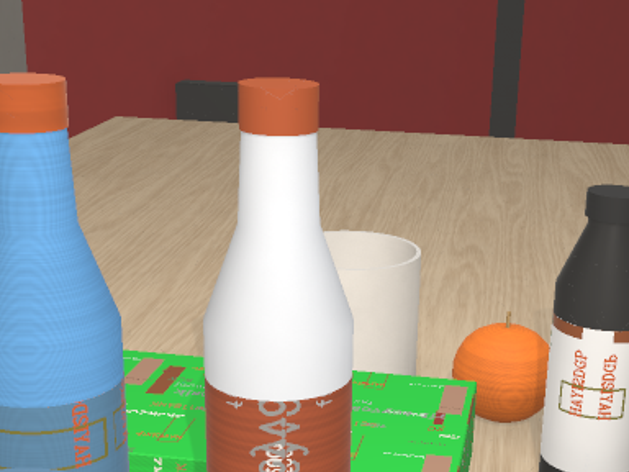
### Where along the depth axis is the bottle near x=46, y=325, counting from the camera? Tell me briefly.
The z-distance from the camera to the bottle near x=46, y=325 is 41.0 centimetres.

### Where along the depth axis is the surface at x=315, y=226, counting from the camera? Tell me briefly.
The z-distance from the camera to the surface at x=315, y=226 is 42.6 centimetres.

### Where along the depth axis is the surface at x=444, y=440, counting from the camera? Tell me briefly.
The z-distance from the camera to the surface at x=444, y=440 is 54.6 centimetres.

### Where along the depth axis is the surface at x=289, y=302, counting from the camera? Tell me briefly.
The z-distance from the camera to the surface at x=289, y=302 is 41.7 centimetres.

### Where along the depth axis is the surface at x=269, y=343, counting from the camera? Tell me briefly.
The z-distance from the camera to the surface at x=269, y=343 is 41.5 centimetres.

### Where along the depth axis is the surface at x=58, y=267, counting from the camera? Tell me briefly.
The z-distance from the camera to the surface at x=58, y=267 is 41.4 centimetres.

### I want to know how far the surface at x=385, y=302 is from the camera. Tell me briefly.
The surface at x=385, y=302 has a depth from the camera of 68.0 centimetres.

